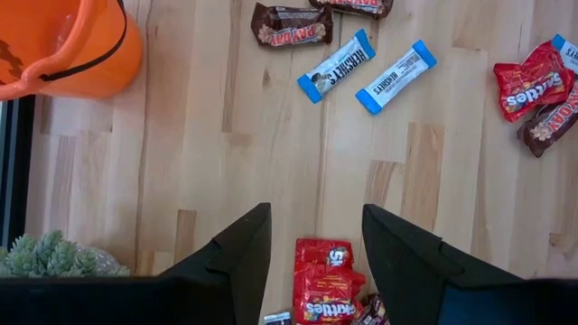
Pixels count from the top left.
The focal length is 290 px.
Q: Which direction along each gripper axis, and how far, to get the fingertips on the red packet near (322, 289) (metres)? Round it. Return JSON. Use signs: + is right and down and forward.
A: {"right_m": 0.02, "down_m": 0.18, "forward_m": 0.16}
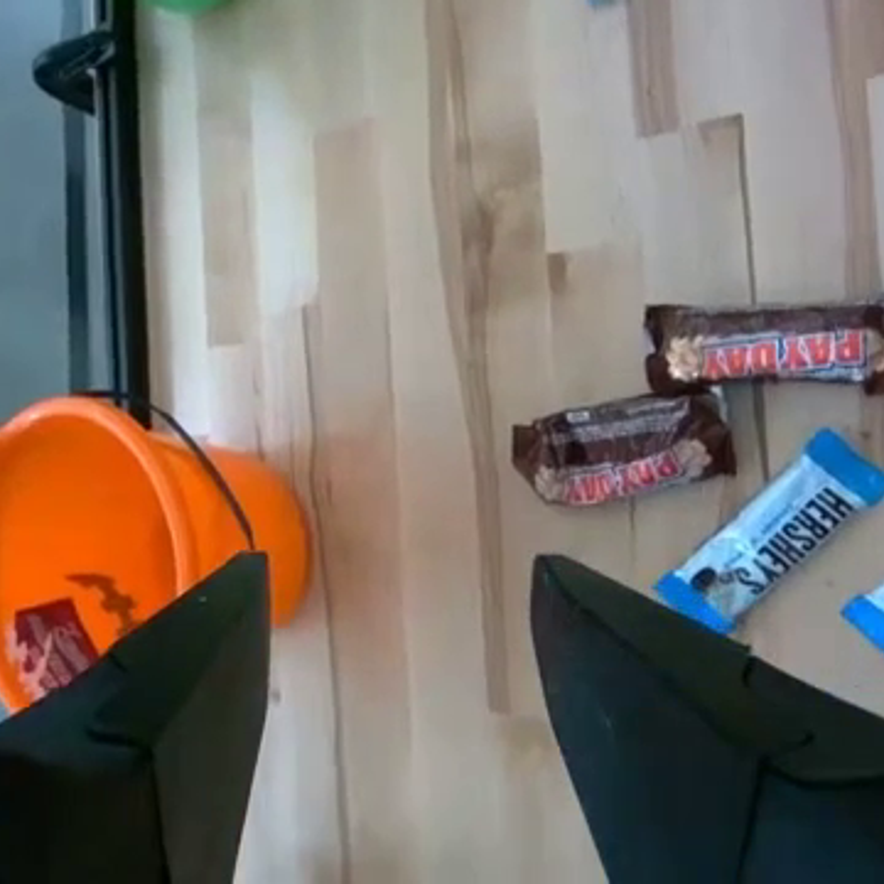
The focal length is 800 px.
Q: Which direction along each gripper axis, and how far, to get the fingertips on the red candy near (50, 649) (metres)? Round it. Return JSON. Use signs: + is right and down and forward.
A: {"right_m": -0.16, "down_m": 0.19, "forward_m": 0.27}
